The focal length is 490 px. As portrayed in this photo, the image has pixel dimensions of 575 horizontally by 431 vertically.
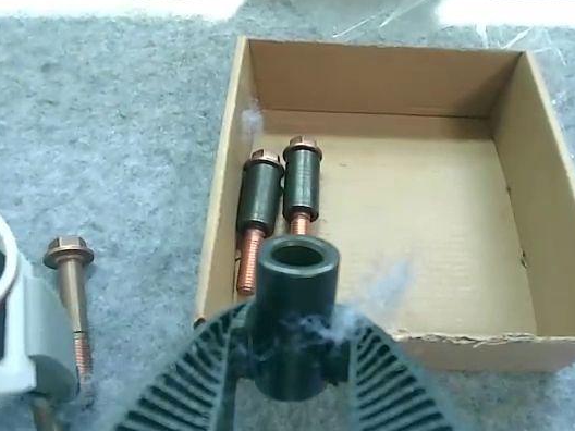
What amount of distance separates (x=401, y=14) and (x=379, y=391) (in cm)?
30.6

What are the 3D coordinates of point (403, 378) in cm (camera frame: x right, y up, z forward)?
(2.3, -3.2, 9.4)

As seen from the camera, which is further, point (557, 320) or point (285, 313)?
point (557, 320)

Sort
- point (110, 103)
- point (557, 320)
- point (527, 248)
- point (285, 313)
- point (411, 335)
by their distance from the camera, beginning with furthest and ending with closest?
point (110, 103), point (527, 248), point (557, 320), point (411, 335), point (285, 313)

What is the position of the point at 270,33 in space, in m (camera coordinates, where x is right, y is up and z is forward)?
(-0.011, 0.122, 0.332)

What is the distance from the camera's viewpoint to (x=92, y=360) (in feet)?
0.695

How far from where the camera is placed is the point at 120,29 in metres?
0.330

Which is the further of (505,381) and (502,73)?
(502,73)

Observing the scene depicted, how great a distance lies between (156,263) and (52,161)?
87 mm

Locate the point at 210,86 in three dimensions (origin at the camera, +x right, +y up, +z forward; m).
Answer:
(-0.046, 0.078, 0.303)

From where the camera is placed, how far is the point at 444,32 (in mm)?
334

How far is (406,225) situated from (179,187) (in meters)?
0.120

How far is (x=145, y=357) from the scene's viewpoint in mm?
213

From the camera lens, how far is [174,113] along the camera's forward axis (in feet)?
0.951

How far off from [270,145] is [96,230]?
0.328ft

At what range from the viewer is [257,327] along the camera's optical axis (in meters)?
0.113

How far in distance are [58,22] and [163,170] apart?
14.7cm

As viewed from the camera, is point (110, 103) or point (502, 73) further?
point (110, 103)

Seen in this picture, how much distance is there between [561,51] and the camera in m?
0.326

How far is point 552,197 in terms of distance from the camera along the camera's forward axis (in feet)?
0.698

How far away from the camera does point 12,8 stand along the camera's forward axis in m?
0.341

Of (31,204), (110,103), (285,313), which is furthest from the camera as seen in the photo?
(110,103)

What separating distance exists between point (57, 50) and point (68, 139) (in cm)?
7.7
